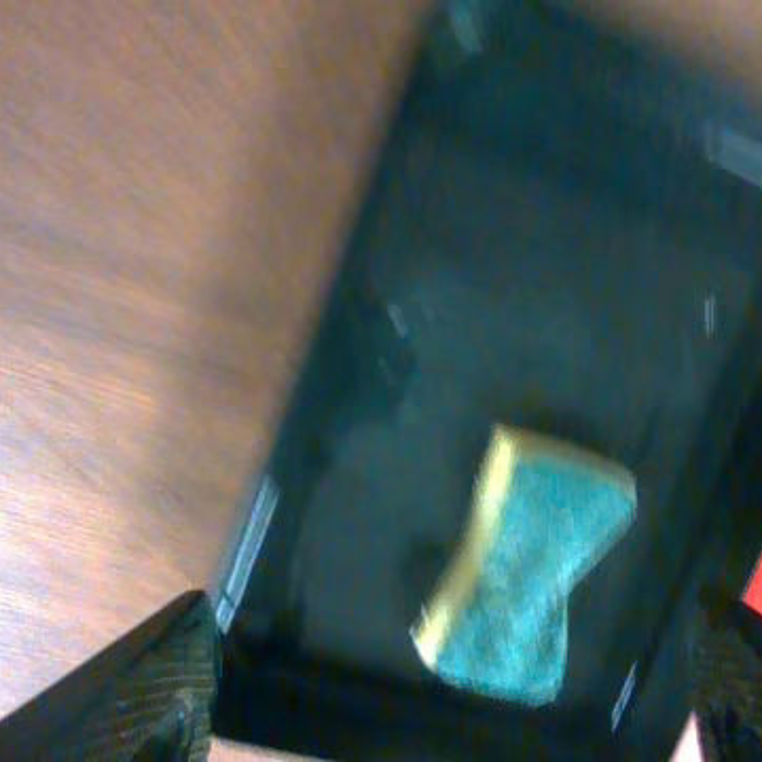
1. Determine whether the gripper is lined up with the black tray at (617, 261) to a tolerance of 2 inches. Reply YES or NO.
NO
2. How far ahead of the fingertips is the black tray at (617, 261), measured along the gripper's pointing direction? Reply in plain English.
Around 8 inches forward.
